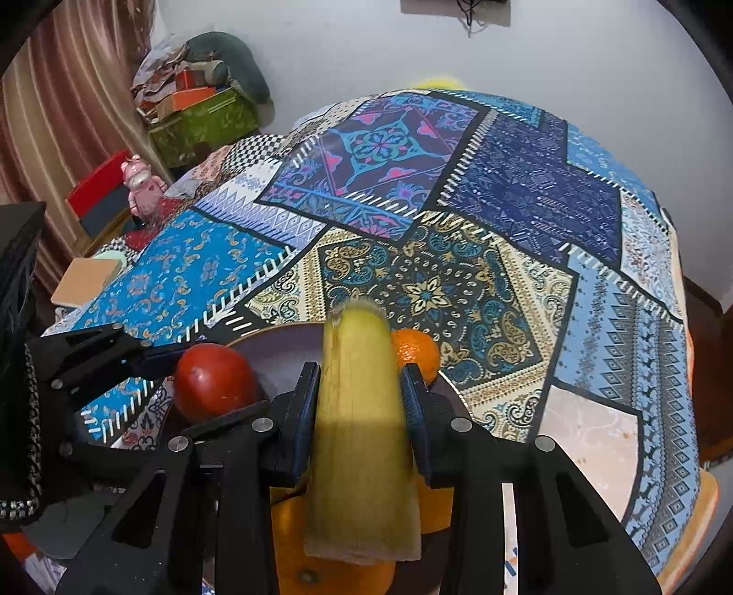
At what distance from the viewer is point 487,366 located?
0.596 feet

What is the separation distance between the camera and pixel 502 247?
0.221 meters

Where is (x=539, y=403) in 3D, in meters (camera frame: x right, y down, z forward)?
(0.127, 0.070, 0.160)

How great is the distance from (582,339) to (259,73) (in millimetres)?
1532

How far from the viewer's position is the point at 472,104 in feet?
1.059

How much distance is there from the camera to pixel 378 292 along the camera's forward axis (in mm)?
218

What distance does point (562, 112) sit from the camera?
26.89 inches

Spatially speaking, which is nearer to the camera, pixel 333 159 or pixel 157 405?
pixel 157 405

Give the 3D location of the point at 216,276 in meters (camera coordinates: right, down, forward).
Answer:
(-0.137, -0.026, 0.248)

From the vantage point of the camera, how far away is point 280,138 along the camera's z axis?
25.90 inches

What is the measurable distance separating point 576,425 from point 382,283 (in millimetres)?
184

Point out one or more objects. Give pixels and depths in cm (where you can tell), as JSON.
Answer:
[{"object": "pink figurine", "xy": [139, 185], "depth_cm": 60.4}, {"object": "pale wall", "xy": [595, 69]}, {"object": "yellow banana", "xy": [361, 435], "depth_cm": 8.4}, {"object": "green box", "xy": [206, 124], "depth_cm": 98.7}]

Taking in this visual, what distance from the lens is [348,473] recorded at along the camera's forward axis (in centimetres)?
7.6

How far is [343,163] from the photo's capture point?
316 millimetres

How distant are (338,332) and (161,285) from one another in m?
0.224

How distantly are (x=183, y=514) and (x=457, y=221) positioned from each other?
0.266 metres

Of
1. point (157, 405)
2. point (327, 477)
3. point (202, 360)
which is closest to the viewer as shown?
point (327, 477)

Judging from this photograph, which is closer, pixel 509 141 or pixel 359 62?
pixel 509 141
